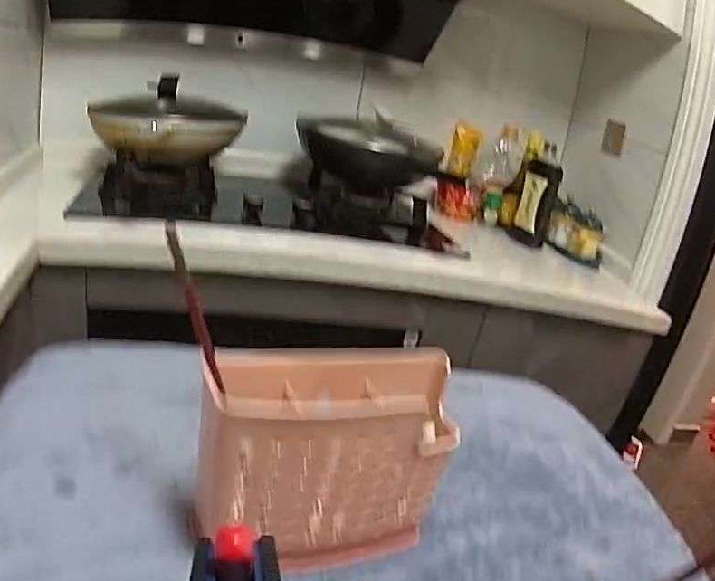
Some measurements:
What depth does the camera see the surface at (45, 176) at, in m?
1.100
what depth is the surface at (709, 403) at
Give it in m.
2.433
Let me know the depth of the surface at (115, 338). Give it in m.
0.873
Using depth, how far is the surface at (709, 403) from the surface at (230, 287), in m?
2.613
